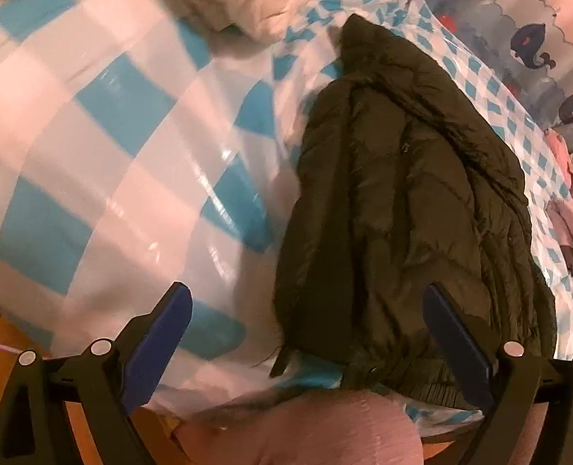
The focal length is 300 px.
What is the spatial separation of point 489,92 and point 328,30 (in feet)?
2.280

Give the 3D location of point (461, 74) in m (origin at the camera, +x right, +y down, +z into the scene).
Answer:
(0.530, -0.470, 0.708)

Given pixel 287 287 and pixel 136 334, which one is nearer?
pixel 136 334

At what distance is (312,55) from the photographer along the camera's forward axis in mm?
360

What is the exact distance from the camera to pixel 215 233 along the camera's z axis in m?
0.202

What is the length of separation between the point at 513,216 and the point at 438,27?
0.700m

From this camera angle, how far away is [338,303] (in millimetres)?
198

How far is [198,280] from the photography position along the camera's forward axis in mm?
189

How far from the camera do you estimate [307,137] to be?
0.277 meters

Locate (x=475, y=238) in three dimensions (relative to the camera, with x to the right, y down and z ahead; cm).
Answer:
(22.4, 1.2, 30.8)

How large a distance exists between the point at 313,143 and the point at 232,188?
0.097 metres

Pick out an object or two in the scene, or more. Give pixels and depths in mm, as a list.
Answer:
- dark jacket (410, 217): 260 mm
- whale-print curtain (512, 12): 668 mm
- bed (79, 139): 142 mm

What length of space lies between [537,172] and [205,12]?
111.3 centimetres

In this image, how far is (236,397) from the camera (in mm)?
212

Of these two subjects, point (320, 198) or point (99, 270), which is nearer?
point (99, 270)

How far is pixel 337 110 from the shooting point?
28.6cm

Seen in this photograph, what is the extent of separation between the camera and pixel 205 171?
19.7cm

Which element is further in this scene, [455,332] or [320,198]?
[320,198]
